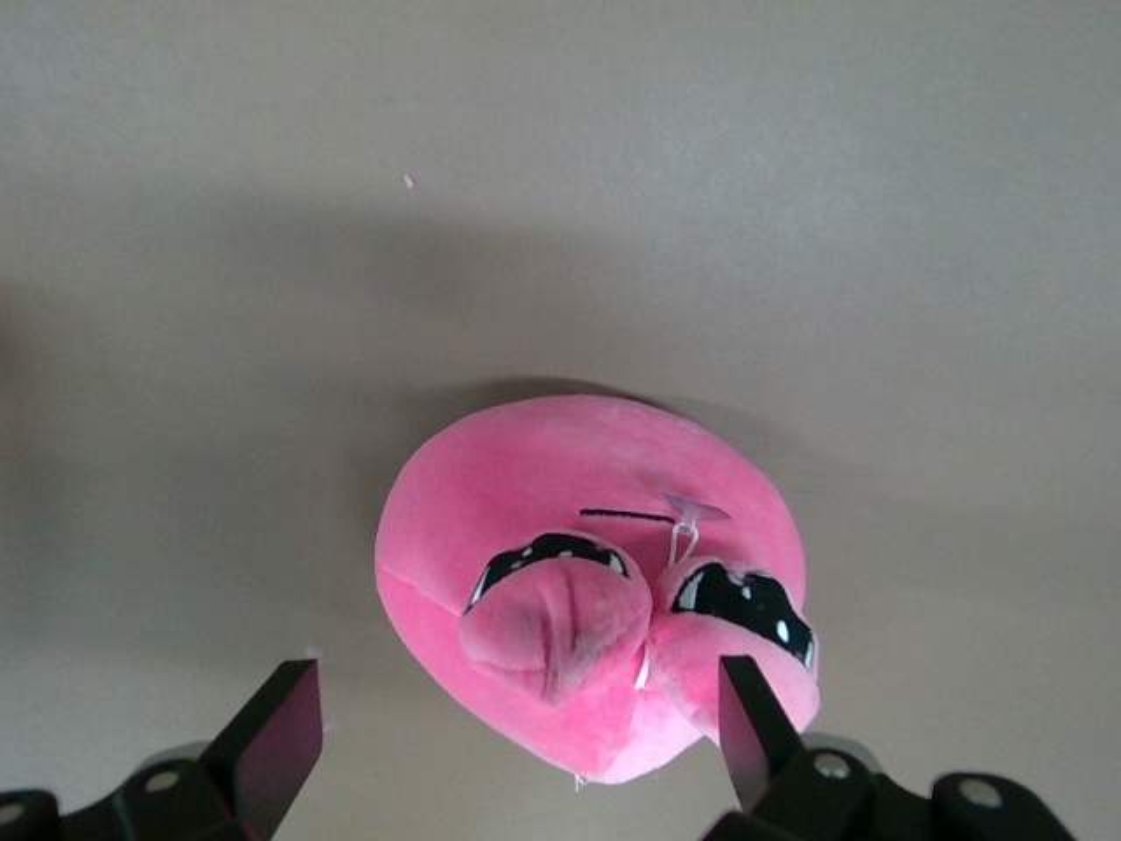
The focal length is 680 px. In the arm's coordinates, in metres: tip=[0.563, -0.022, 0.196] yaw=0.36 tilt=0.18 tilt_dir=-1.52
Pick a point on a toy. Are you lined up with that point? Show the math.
Toy: pixel (587, 545)
Where the gripper would land: (528, 618)
Error right in the image ≈ 0.016 m
Error up in the image ≈ 0.010 m
Image right, in the arm's axes = (cos(yaw), sin(yaw)) = (cos(0.36), sin(0.36)) = (0.936, 0.352)
Image up, in the arm's axes = (-sin(yaw), cos(yaw)) = (-0.352, 0.936)
Move = error right × image right + error up × image up = 0.016 × (0.936, 0.352) + 0.010 × (-0.352, 0.936) = (0.011, 0.015) m
New position = tip + move = (0.563, -0.022) + (0.011, 0.015) = (0.574, -0.007) m
Distance to move = √(0.011² + 0.015²) = 0.019 m
Lined up (within 0.02 m)? 0.019 < 0.02, so yes
